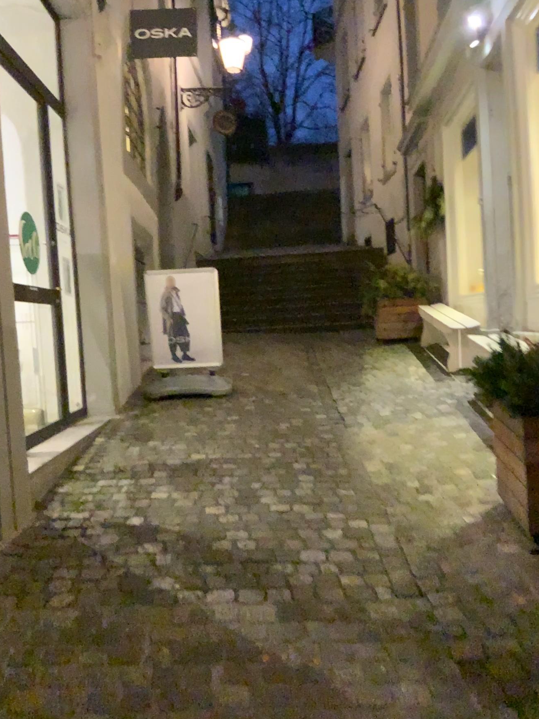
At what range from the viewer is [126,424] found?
15.9ft

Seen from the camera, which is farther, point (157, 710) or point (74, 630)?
point (74, 630)

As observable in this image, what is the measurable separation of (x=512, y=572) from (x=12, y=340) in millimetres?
2340

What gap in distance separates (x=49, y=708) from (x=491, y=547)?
1743mm

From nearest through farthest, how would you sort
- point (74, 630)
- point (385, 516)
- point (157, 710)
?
point (157, 710)
point (74, 630)
point (385, 516)

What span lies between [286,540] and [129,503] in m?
0.90

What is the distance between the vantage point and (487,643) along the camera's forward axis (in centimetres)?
208

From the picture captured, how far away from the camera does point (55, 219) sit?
467cm

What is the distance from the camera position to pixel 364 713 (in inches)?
70.2

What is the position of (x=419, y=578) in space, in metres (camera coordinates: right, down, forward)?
(0.57, 0.83, 2.50)

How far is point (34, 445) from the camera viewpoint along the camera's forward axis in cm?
384

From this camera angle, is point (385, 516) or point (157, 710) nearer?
point (157, 710)

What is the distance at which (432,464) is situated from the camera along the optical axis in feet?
12.2

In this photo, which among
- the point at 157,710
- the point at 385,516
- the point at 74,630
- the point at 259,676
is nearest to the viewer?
the point at 157,710

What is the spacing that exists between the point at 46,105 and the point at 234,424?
2618mm

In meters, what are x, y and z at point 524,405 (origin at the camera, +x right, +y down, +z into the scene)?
(0.98, 0.18, 2.53)

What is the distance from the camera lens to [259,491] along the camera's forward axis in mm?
3457

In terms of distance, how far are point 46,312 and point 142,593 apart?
8.42ft

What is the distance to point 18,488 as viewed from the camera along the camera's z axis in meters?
3.00

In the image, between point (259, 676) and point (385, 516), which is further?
point (385, 516)

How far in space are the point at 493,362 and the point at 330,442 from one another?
1776mm

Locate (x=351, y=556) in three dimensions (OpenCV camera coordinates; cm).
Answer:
(34, 81, 270)

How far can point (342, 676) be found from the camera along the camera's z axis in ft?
6.37
